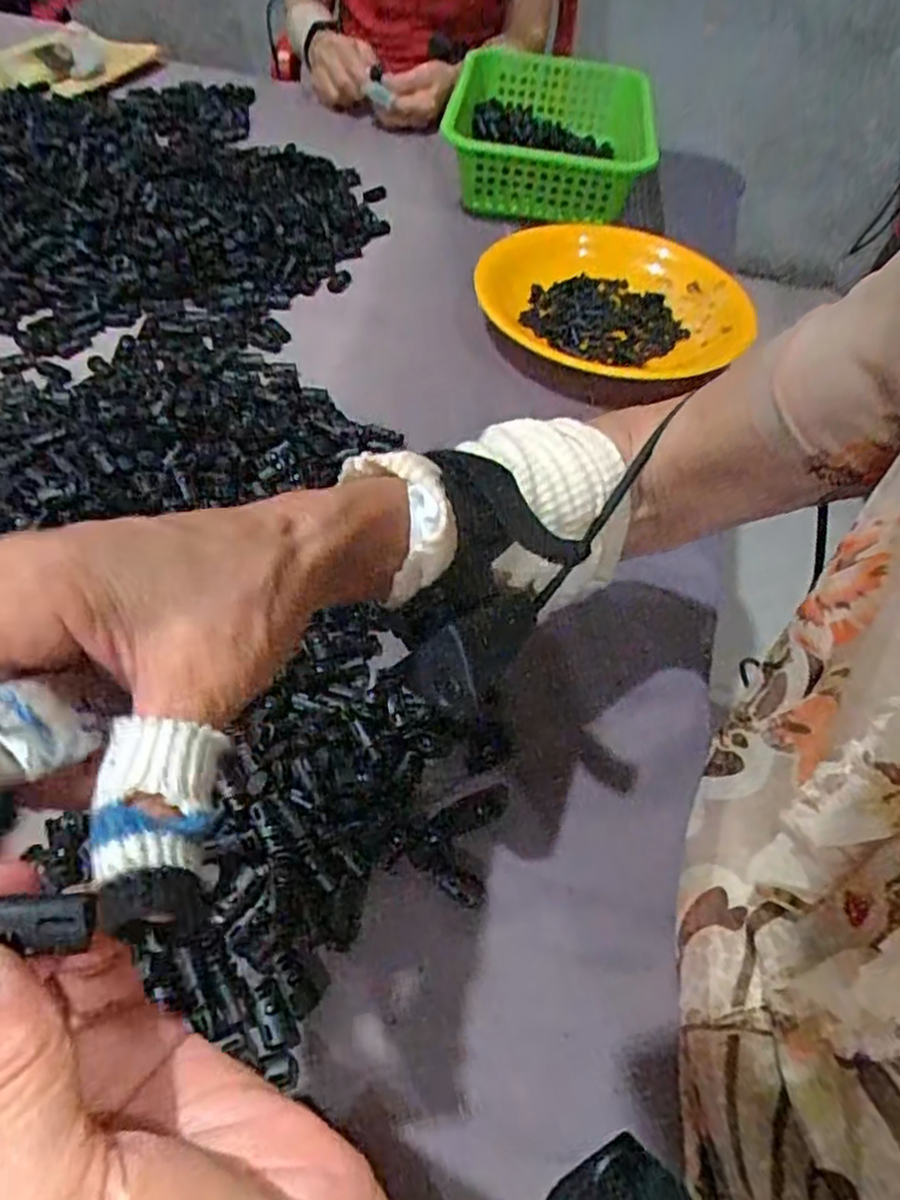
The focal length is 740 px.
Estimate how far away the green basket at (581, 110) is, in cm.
86.0
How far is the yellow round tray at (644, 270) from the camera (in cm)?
67.4
